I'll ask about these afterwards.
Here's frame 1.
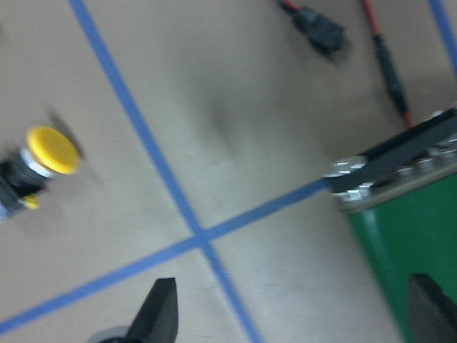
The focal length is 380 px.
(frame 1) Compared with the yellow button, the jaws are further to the right in the image.
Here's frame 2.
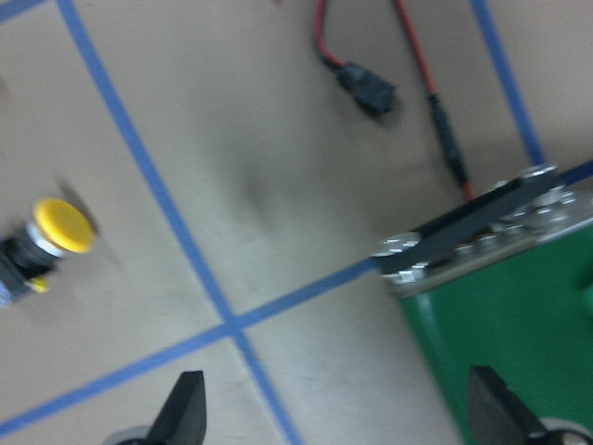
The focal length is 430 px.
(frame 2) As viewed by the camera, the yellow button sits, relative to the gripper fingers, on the left.
